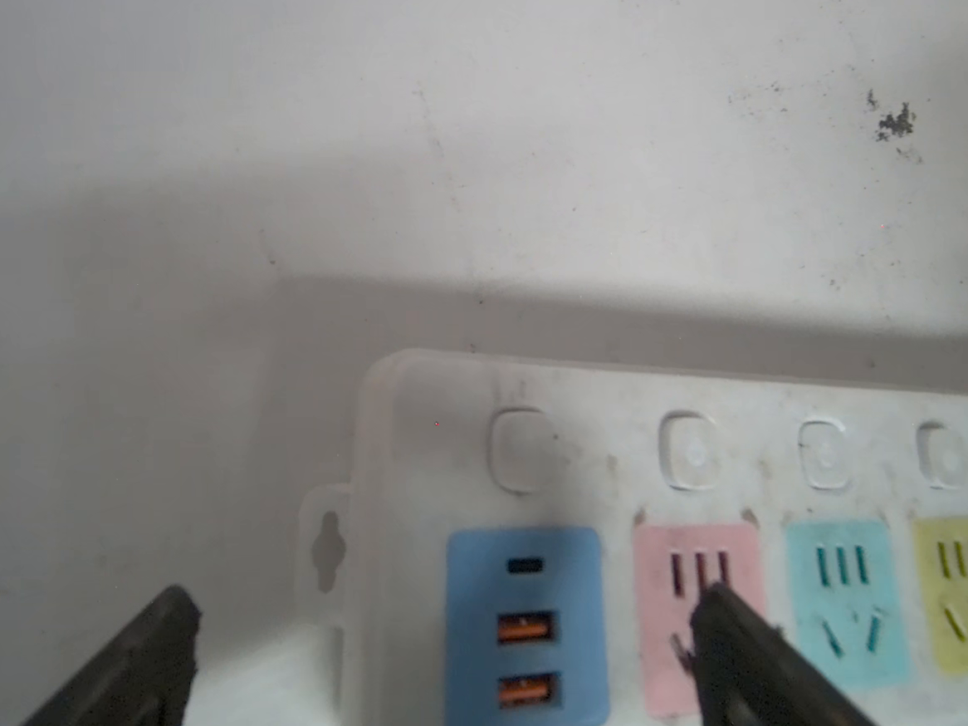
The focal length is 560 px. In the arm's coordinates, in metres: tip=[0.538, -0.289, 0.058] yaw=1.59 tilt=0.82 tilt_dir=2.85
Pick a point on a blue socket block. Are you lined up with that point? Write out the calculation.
Blue socket block: pixel (515, 571)
Spot straight below the gripper: (418, 602)
Offset right in the picture ≈ 0.019 m
Offset up in the picture ≈ 0.004 m
Picture right, in the arm's axes = (cos(yaw), sin(yaw)) = (cos(1.59), sin(1.59)) = (-0.019, 1.000)
Picture up, in the arm's axes = (-sin(yaw), cos(yaw)) = (-1.000, -0.019)
Move = offset right × picture right + offset up × picture up = 0.019 × (-0.019, 1.000) + 0.004 × (-1.000, -0.019) = (-0.004, 0.019) m
New position = tip + move = (0.538, -0.289) + (-0.004, 0.019) = (0.534, -0.270) m
Length of the move = √((-0.004)² + 0.019²) = 0.019 m
Lined up (within 0.02 m)? 0.019 < 0.02, so yes
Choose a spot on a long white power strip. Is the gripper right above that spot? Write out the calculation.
Long white power strip: pixel (952, 541)
Spot straight below the gripper: (418, 602)
Offset right in the picture ≈ 0.146 m
Offset up in the picture ≈ 0.004 m
Picture right, in the arm's axes = (cos(yaw), sin(yaw)) = (cos(1.59), sin(1.59)) = (-0.019, 1.000)
Picture up, in the arm's axes = (-sin(yaw), cos(yaw)) = (-1.000, -0.019)
Move = offset right × picture right + offset up × picture up = 0.146 × (-0.019, 1.000) + 0.004 × (-1.000, -0.019) = (-0.007, 0.146) m
New position = tip + move = (0.538, -0.289) + (-0.007, 0.146) = (0.531, -0.143) m
Length of the move = √((-0.007)² + 0.146²) = 0.146 m
Lined up (within 0.02 m)? 0.146 ≥ 0.02, so no
